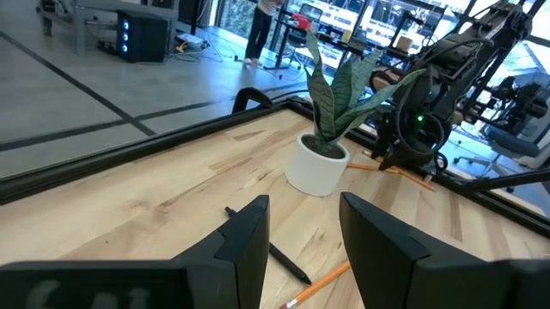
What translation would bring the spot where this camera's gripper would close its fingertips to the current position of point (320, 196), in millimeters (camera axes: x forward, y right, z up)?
(374, 65, -49)

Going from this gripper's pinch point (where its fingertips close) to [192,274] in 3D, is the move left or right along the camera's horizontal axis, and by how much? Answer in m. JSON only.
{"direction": "left", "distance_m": 0.021}

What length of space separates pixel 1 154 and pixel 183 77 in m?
2.127

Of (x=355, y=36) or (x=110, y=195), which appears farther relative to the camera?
(x=355, y=36)

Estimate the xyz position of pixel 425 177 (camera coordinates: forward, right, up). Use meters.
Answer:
(0.694, 0.370, -0.049)

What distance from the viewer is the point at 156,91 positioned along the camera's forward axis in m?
2.787

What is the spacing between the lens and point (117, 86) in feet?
8.562

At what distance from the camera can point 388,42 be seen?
3941mm

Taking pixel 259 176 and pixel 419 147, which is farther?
pixel 419 147

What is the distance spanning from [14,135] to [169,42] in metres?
2.450

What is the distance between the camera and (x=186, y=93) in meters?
2.976

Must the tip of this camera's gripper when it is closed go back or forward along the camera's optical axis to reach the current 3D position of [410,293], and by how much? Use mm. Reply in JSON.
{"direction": "back", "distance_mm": 50}

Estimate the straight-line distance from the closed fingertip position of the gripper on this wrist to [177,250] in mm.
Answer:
248

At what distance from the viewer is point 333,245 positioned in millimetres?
390

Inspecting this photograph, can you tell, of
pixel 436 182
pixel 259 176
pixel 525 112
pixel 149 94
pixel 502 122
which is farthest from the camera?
pixel 149 94

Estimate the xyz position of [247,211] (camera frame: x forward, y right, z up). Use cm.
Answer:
(8.9, -1.0, -1.7)

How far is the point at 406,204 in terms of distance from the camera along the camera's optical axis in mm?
553

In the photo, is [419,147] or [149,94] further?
[149,94]

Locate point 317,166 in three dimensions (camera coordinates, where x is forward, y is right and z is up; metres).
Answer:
(0.451, 0.064, -0.015)

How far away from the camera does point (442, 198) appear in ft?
2.058

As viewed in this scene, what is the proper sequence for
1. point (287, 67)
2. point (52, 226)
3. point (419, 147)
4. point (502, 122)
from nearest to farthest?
point (52, 226), point (419, 147), point (502, 122), point (287, 67)

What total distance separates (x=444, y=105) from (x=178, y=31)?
4878 millimetres

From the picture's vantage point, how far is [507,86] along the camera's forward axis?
1949 mm

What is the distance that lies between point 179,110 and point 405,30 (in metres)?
3.180

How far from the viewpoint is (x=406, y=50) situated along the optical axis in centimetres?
358.2

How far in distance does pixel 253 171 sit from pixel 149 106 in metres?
2.316

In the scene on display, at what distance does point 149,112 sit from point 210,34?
3677mm
